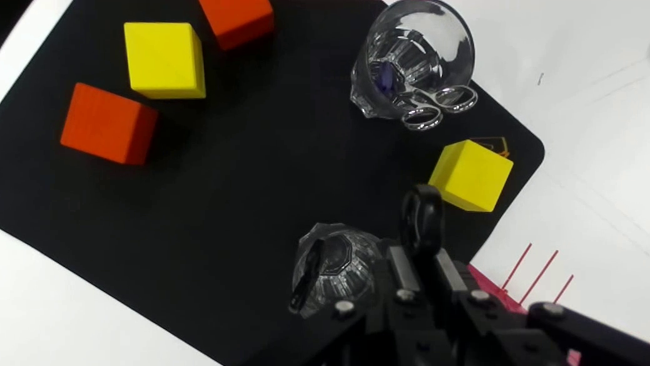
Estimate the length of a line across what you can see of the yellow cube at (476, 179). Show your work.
Physical span ≈ 6.3 cm
Opposite edges: (438, 161), (501, 191)
Span in the image = √((501 - 438)² + (191 - 161)²) = 70 px
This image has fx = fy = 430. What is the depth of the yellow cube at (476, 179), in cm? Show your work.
Depth = focal length · physical span / span in the image = 430 · 6.3 / 70 = 38.7 cm
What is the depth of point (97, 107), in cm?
33.0
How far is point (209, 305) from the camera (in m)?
0.41
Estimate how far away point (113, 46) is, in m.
0.37
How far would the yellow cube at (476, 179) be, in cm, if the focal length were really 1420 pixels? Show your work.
Depth = focal length · physical span / span in the image = 1420 · 6.3 / 70 = 127.8 cm
